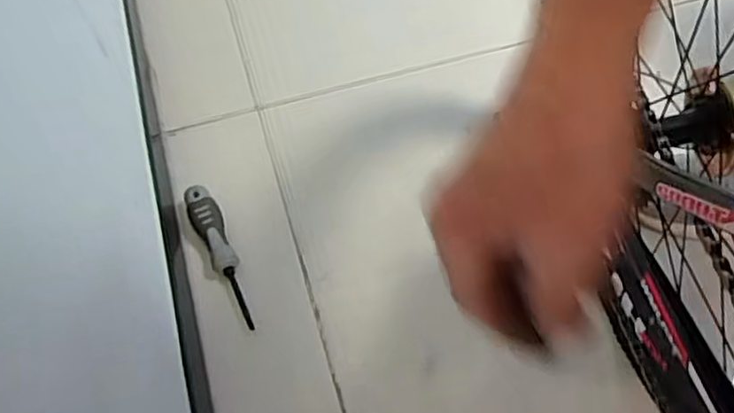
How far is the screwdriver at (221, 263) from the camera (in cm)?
70.6
